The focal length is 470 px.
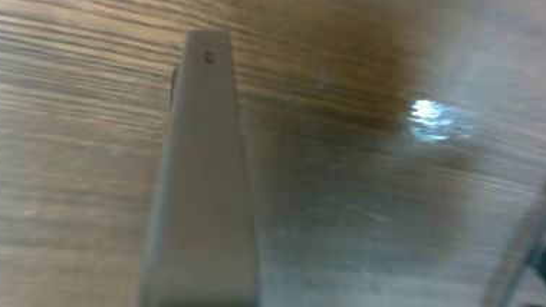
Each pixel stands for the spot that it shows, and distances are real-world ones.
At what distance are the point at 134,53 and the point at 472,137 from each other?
16.4 centimetres

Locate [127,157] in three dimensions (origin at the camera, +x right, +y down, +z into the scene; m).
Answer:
(-0.057, 0.001, 0.176)

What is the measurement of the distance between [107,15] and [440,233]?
196 millimetres

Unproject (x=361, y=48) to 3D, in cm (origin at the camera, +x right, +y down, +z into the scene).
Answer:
(3.5, -4.3, 19.7)

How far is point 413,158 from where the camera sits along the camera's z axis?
0.229m

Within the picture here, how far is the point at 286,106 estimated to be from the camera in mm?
194

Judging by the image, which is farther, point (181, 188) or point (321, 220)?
point (321, 220)

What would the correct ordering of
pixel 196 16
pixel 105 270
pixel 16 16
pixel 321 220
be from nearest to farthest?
pixel 16 16 < pixel 196 16 < pixel 105 270 < pixel 321 220

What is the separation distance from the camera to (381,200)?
0.232 meters

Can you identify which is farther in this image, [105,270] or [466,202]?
[466,202]

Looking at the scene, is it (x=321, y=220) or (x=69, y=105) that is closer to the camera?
(x=69, y=105)

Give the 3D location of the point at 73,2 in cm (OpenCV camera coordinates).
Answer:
(-6.7, -5.1, 14.9)

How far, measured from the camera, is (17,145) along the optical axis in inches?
6.24

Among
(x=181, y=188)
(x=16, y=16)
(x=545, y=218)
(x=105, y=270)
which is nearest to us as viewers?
(x=181, y=188)

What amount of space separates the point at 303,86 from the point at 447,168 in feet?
0.302

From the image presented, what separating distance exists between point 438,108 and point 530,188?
85 millimetres

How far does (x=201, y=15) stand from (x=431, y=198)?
0.148m

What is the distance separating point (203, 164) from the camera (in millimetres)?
70

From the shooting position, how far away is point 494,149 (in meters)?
0.246

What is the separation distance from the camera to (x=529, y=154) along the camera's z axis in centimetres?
25.6

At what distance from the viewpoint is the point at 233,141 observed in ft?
0.248

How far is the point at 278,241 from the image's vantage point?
219mm

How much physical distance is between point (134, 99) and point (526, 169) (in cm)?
20.5
